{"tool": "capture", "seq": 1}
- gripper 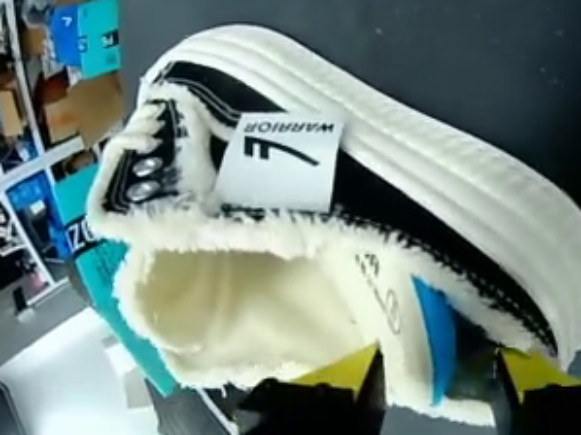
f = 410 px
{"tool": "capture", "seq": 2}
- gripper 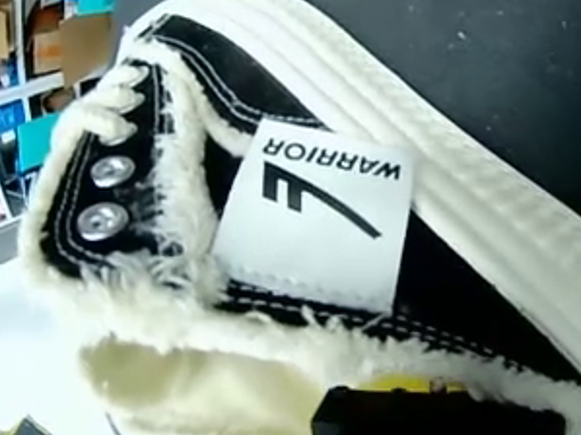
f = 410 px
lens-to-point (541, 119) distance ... 7.7 centimetres
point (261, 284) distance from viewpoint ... 7.0 centimetres
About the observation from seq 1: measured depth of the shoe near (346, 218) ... 10.0 centimetres
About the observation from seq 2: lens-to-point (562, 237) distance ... 7.1 centimetres
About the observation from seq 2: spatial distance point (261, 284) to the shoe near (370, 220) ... 2.3 centimetres
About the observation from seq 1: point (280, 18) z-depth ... 16.8 centimetres
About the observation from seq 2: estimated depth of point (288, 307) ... 6.7 centimetres
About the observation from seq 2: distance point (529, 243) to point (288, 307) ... 4.8 centimetres
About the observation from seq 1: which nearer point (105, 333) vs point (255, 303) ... point (255, 303)
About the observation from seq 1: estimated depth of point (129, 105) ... 52.6 centimetres
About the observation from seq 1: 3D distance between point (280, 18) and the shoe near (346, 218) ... 11.3 centimetres
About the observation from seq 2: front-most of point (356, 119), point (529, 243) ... point (529, 243)
